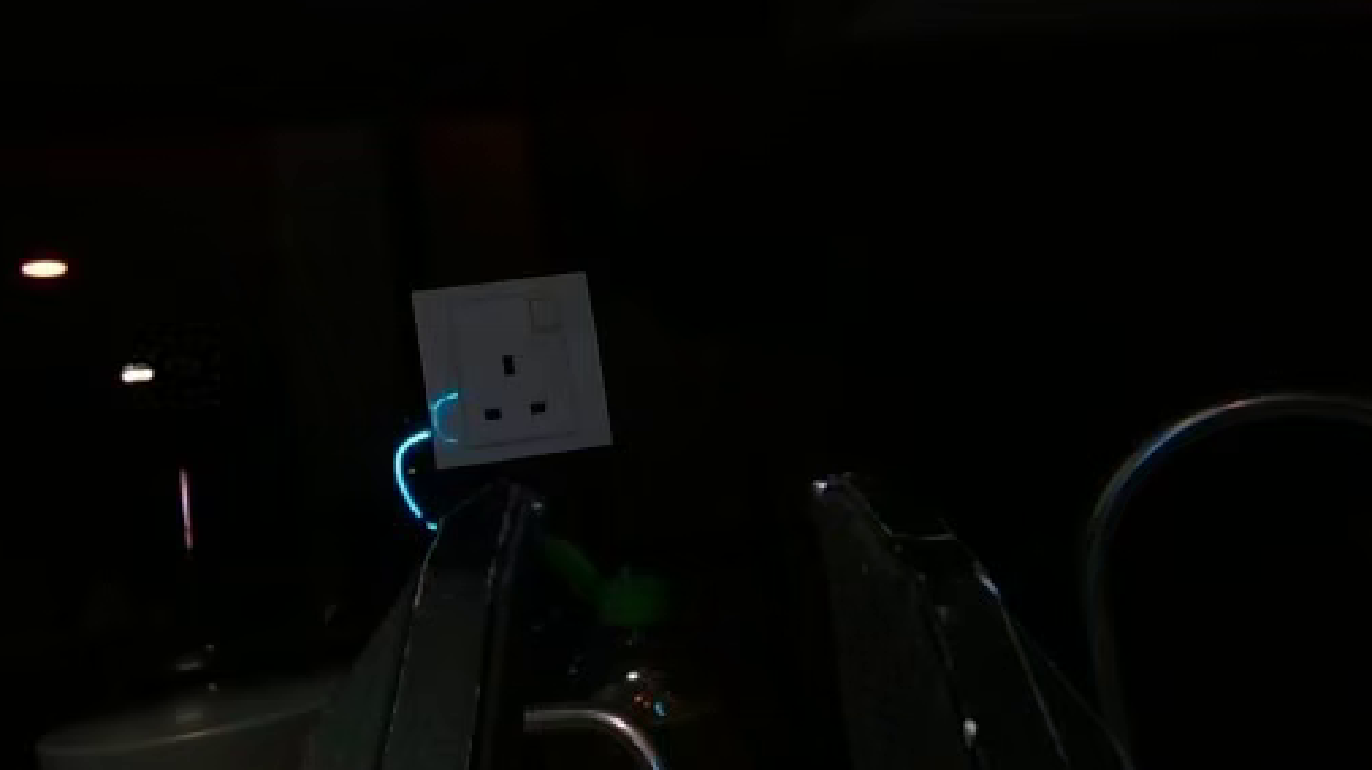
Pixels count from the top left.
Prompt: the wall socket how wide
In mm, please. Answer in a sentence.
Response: The width across the wall socket works out to 83 mm.

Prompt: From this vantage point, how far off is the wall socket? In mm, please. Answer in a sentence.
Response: The wall socket lies at roughly 520 mm from the camera.

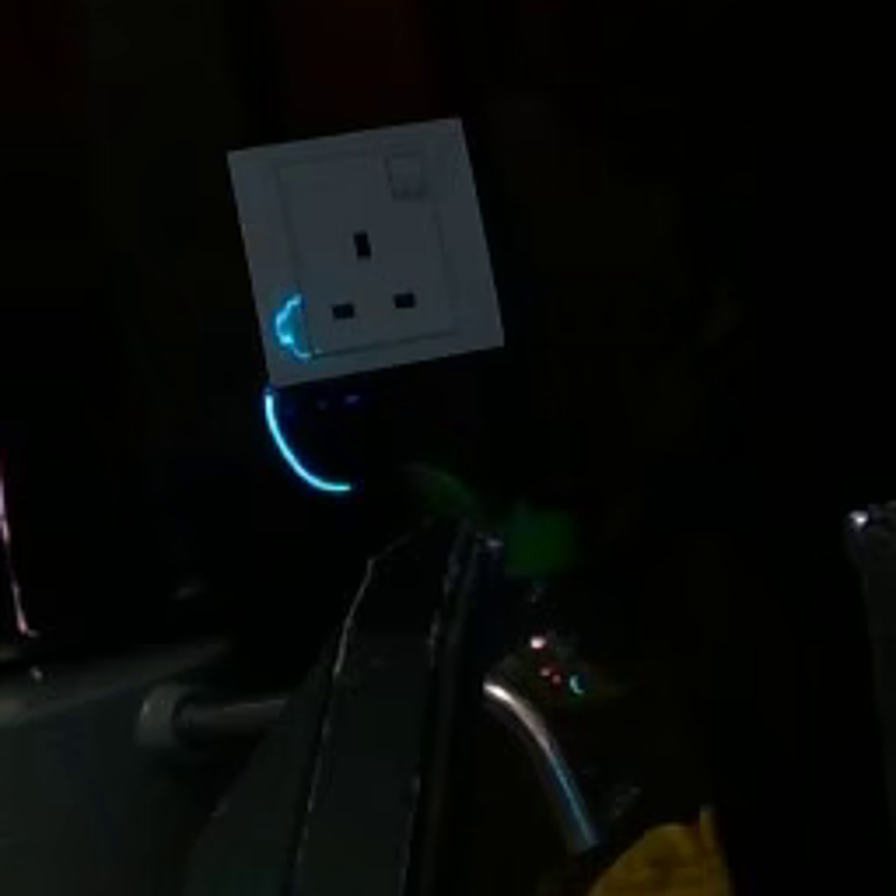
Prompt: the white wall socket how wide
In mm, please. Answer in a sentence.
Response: The width across the white wall socket works out to 84 mm.

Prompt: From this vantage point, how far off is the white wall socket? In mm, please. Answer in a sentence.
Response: The white wall socket lies at roughly 499 mm from the camera.

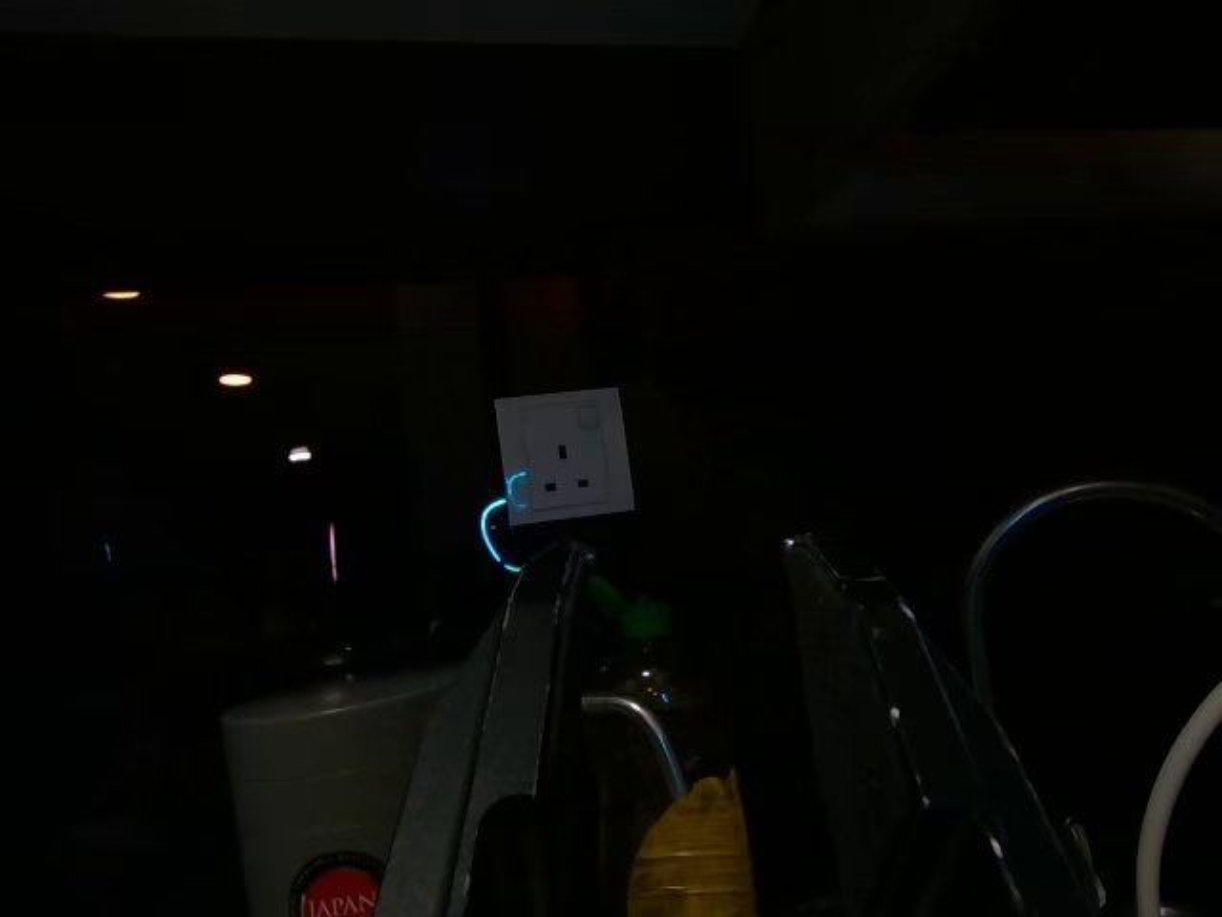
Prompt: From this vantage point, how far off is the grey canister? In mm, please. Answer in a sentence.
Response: The grey canister lies at roughly 340 mm from the camera.

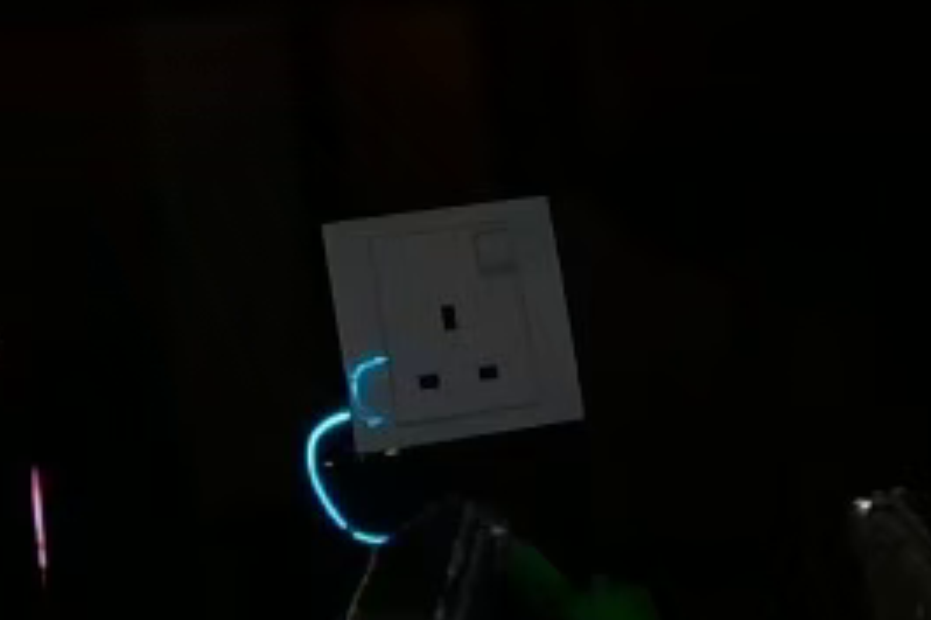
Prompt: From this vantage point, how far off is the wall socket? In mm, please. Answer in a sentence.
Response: The wall socket lies at roughly 517 mm from the camera.

